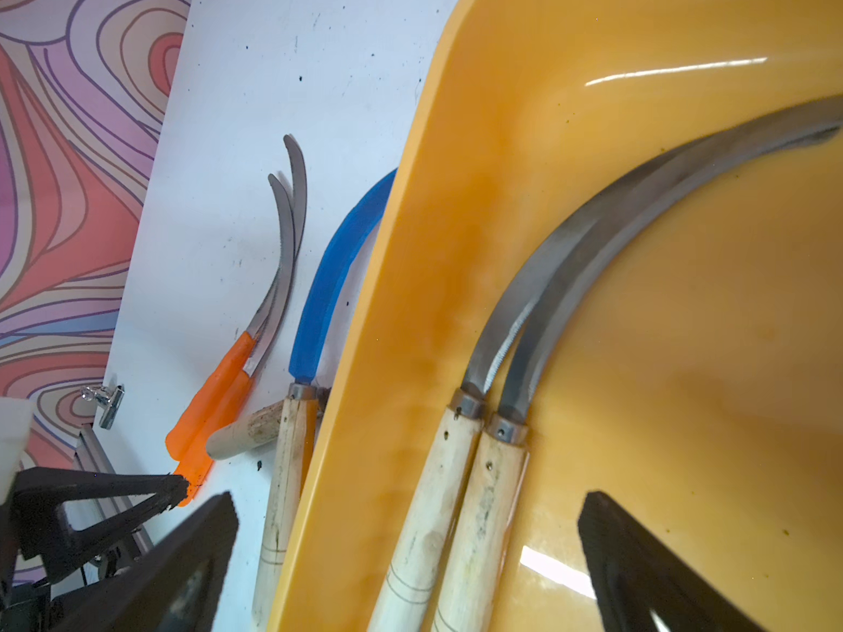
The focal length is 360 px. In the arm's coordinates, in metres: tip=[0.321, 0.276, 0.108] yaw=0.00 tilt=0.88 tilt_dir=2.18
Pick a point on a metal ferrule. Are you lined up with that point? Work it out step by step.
Metal ferrule: pixel (509, 432)
Going straight down, the gripper lands at: (508, 472)
Offset right in the image ~ 0.001 m
Offset up in the image ~ 0.014 m
Image right, in the arm's axes = (cos(yaw), sin(yaw)) = (cos(0.00), sin(0.00)) = (1.000, 0.000)
Image up, in the arm's axes = (-sin(yaw), cos(yaw)) = (0.000, 1.000)
Move = offset right * image right + offset up * image up = 0.001 * (1.000, 0.000) + 0.014 * (0.000, 1.000) = (0.001, 0.014) m
Goal = tip + move = (0.321, 0.276) + (0.001, 0.014) = (0.322, 0.290) m
Length of the move = sqrt(0.001**2 + 0.014**2) = 0.014 m
Lined up (within 0.02 m)? 0.014 < 0.02, so yes
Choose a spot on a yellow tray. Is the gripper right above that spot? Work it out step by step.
Yellow tray: pixel (744, 393)
Going straight down, the gripper lands at: (508, 472)
Offset right in the image ~ 0.079 m
Offset up in the image ~ 0.029 m
Image right, in the arm's axes = (cos(yaw), sin(yaw)) = (cos(0.00), sin(0.00)) = (1.000, 0.000)
Image up, in the arm's axes = (-sin(yaw), cos(yaw)) = (0.000, 1.000)
Move = offset right * image right + offset up * image up = 0.079 * (1.000, 0.000) + 0.029 * (0.000, 1.000) = (0.079, 0.029) m
Goal = tip + move = (0.321, 0.276) + (0.079, 0.029) = (0.400, 0.305) m
Length of the move = sqrt(0.079**2 + 0.029**2) = 0.084 m
Lined up (within 0.02 m)? 0.084 >= 0.02, so no
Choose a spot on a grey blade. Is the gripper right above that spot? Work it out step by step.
Grey blade: pixel (809, 123)
Going straight down, the gripper lands at: (508, 472)
Offset right in the image ~ 0.106 m
Offset up in the image ~ 0.110 m
Image right, in the arm's axes = (cos(yaw), sin(yaw)) = (cos(0.00), sin(0.00)) = (1.000, 0.000)
Image up, in the arm's axes = (-sin(yaw), cos(yaw)) = (0.000, 1.000)
Move = offset right * image right + offset up * image up = 0.106 * (1.000, 0.000) + 0.110 * (0.000, 1.000) = (0.106, 0.110) m
Goal = tip + move = (0.321, 0.276) + (0.106, 0.110) = (0.427, 0.386) m
Length of the move = sqrt(0.106**2 + 0.110**2) = 0.153 m
Lined up (within 0.02 m)? 0.153 >= 0.02, so no
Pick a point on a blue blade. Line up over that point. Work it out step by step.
Blue blade: pixel (364, 215)
Going straight down, the gripper lands at: (508, 472)
Offset right in the image ~ -0.094 m
Offset up in the image ~ 0.135 m
Image right, in the arm's axes = (cos(yaw), sin(yaw)) = (cos(0.00), sin(0.00)) = (1.000, 0.000)
Image up, in the arm's axes = (-sin(yaw), cos(yaw)) = (0.000, 1.000)
Move = offset right * image right + offset up * image up = -0.094 * (1.000, 0.000) + 0.135 * (0.000, 1.000) = (-0.094, 0.135) m
Goal = tip + move = (0.321, 0.276) + (-0.094, 0.135) = (0.227, 0.411) m
Length of the move = sqrt((-0.094)**2 + 0.135**2) = 0.165 m
Lined up to begin with (within 0.02 m)? 0.165 >= 0.02, so no
